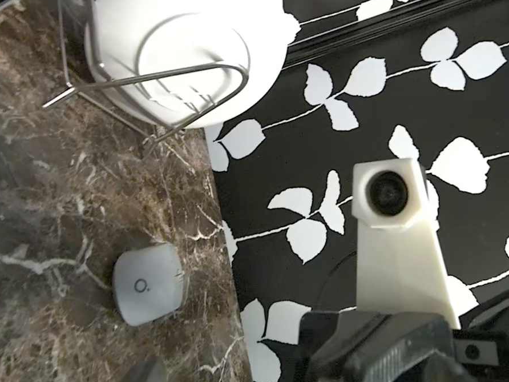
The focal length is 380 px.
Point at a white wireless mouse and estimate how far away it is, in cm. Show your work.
Location: (148, 284)
Edge pixels: (113, 294), (184, 273)
Span in pixels = sqrt((184 - 113)^2 + (294 - 273)^2) = 74 px
True span: about 6.7 cm
Depth = focal length * true span / span in pixels = 380 * 6.7 / 74 = 34.4 cm
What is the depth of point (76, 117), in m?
0.353
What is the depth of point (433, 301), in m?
0.175
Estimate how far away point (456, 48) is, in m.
0.806
